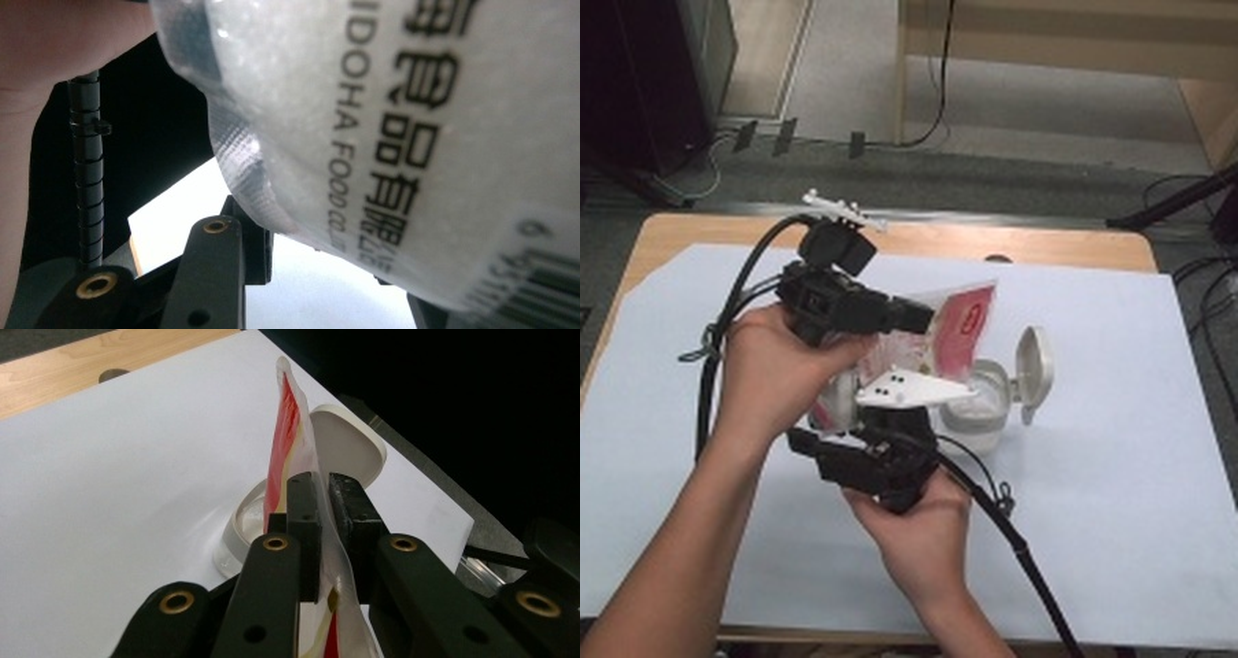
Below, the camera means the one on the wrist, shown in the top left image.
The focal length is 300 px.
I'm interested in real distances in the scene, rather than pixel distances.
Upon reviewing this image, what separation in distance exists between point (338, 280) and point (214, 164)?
23.3 centimetres

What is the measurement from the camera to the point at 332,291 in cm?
22.8

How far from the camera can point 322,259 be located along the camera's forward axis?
0.250m

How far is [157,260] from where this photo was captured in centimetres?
31.2

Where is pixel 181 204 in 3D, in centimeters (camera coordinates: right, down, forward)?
(-13.1, 5.0, 36.1)

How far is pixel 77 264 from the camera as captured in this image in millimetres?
246

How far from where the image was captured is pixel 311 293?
23.3cm

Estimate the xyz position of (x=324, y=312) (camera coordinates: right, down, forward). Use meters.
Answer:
(0.026, 0.110, 0.219)

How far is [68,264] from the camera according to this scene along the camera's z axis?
24.5 cm

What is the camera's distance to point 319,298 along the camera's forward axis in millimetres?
228

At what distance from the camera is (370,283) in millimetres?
223

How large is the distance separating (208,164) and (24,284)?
0.214 m

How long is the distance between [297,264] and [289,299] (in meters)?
0.029

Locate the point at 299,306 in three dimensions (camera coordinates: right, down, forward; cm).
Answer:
(0.7, 11.0, 22.9)

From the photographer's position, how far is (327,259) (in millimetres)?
248
